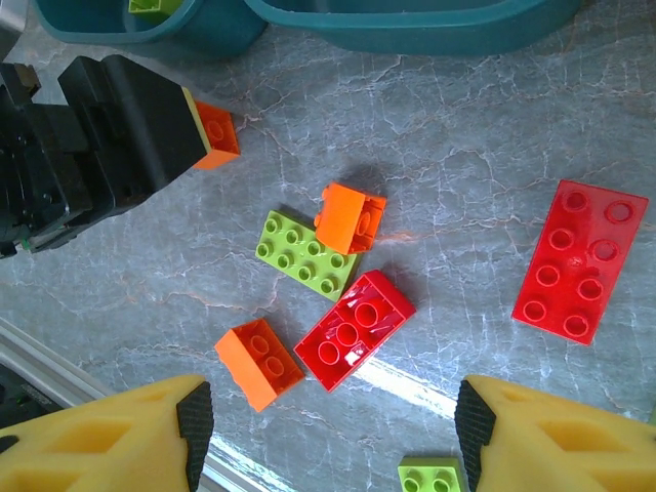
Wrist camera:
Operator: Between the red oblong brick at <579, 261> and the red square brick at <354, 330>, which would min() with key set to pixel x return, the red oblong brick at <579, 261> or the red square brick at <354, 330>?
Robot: the red square brick
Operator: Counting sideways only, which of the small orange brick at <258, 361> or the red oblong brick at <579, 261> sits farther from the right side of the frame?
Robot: the small orange brick
